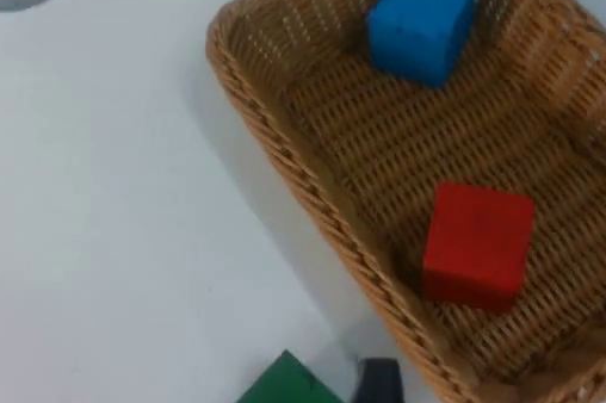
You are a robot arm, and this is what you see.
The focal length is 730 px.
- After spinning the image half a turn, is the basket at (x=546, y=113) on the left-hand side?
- Yes.
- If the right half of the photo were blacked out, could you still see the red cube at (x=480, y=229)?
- No.
